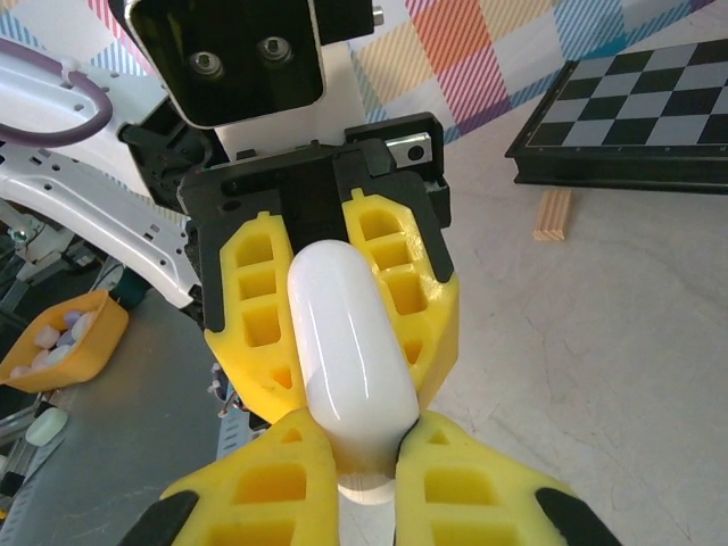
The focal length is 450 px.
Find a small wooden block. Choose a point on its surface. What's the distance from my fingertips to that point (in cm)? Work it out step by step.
Where the fingertips would meet: pixel (365, 443), depth ≈ 9.3 cm
Small wooden block: pixel (554, 214), depth ≈ 45.4 cm
Forward = object depth − fingertip depth = 45.4 − 9.3 = 36.1 cm
Right of the fingertips ≈ 19.8 cm
Down from the fingertips ≈ -9.6 cm
Distance = √(forward² + right² + down²) = √(36.1² + 19.8² + (-9.6)²) = 42.3 cm
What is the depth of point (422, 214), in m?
0.129
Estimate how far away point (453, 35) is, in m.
0.617
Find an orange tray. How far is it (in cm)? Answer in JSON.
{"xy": [57, 336], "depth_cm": 83.4}
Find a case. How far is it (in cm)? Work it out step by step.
Pixel: (347, 341)
Edge pixels: (303, 375), (398, 341)
Span in the image = √((398 − 303)² + (375 − 341)²) = 101 px
Physical span ≈ 2.0 cm
Distance from the camera = focal length × physical span / span in the image = 450 × 2.0 / 101 = 8.9 cm
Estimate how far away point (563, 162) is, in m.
0.467
